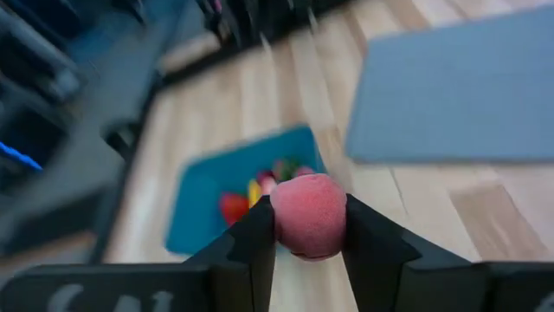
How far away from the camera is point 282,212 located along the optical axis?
92mm

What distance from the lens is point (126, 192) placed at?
51.6 cm

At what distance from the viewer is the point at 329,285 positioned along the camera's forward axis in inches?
10.91

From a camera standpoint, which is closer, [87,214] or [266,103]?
[266,103]

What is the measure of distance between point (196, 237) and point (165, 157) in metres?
0.230

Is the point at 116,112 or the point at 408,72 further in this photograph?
the point at 116,112

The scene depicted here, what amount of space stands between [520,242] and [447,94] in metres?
0.182

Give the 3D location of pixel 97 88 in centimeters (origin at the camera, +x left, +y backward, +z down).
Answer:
(229.6, -349.1, -87.9)

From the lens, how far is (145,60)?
3313mm

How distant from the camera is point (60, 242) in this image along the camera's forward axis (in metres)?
1.954

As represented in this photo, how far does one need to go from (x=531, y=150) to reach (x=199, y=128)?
478 millimetres

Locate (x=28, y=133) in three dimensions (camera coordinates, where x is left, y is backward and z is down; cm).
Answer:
(245.5, -270.2, -25.1)

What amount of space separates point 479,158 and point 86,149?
313.4cm

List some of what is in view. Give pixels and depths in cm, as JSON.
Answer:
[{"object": "pink toy fruit", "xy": [309, 216], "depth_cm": 8.9}]

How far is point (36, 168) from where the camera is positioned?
2765mm

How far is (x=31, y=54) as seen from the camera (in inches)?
132.69

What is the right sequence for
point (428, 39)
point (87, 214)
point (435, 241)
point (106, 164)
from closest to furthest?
1. point (435, 241)
2. point (428, 39)
3. point (87, 214)
4. point (106, 164)

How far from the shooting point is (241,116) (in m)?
0.498
